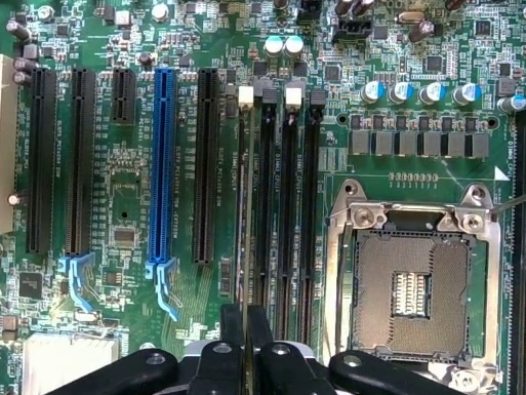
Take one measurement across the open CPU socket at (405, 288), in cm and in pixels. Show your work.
Real size: about 7.7 cm
Edge pixels: (325, 286), (498, 292)
Apparent size = sqrt((498 - 325)^2 + (292 - 286)^2) = 173 px
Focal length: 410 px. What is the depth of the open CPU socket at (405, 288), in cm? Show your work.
Depth = focal length * real size / apparent size = 410 * 7.7 / 173 = 18.2 cm
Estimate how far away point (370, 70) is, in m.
0.19
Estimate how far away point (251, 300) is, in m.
0.19
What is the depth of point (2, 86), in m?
0.19
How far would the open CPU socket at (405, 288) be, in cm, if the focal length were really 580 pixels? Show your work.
Depth = focal length * real size / apparent size = 580 * 7.7 / 173 = 25.8 cm
